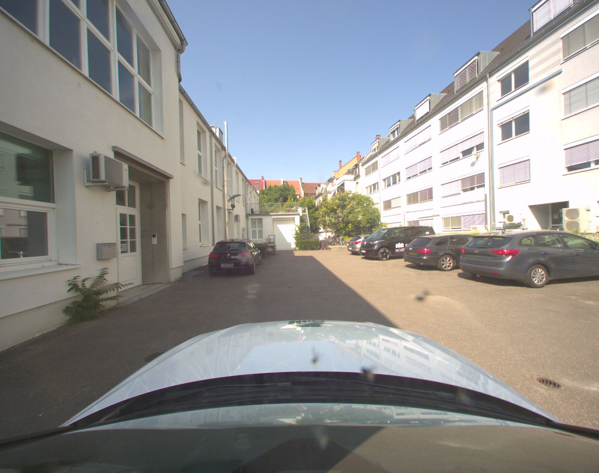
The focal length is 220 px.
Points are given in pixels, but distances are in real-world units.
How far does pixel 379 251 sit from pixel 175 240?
10.0 m

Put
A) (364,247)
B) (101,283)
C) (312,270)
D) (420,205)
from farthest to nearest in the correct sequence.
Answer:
(420,205)
(364,247)
(312,270)
(101,283)

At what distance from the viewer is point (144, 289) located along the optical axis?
267 inches

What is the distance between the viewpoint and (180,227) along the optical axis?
8.13m

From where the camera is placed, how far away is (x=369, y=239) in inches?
539

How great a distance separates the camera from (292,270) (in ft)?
32.6

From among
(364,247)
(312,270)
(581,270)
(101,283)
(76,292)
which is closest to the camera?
(76,292)

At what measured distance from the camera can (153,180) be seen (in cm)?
712

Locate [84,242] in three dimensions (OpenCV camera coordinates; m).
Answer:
(-4.18, 0.13, 4.28)

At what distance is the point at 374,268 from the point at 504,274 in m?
4.52

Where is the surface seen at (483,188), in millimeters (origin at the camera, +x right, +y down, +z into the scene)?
(13770, -3506, 17193)

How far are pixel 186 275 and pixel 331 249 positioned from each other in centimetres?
1675

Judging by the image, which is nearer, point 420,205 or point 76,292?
point 76,292

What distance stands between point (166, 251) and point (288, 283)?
412 centimetres

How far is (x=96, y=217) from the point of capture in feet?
14.9

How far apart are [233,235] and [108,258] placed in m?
13.6

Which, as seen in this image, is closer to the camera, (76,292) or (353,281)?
(76,292)

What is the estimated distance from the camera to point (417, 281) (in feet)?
23.1

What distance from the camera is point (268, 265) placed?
11644 mm

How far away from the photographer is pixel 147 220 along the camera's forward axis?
7243mm

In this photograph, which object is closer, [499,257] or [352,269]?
[499,257]

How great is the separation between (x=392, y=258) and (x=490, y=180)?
10182 millimetres

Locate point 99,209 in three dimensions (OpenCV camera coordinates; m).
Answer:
(-4.21, -0.52, 4.63)
